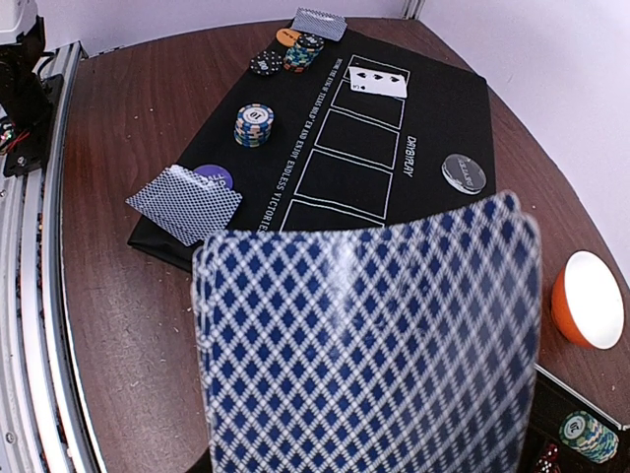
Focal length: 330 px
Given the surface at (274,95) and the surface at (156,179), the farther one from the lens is the surface at (274,95).
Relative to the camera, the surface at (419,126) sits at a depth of 42.6 centimetres.
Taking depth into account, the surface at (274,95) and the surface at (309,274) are 40.3 centimetres apart.
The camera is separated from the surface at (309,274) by 5.6 centimetres.
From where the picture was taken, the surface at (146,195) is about 29.3 centimetres away.
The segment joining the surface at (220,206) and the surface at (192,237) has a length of 4.3 centimetres.
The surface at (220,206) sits 30.6 centimetres from the camera.
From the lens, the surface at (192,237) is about 28.0 centimetres away.
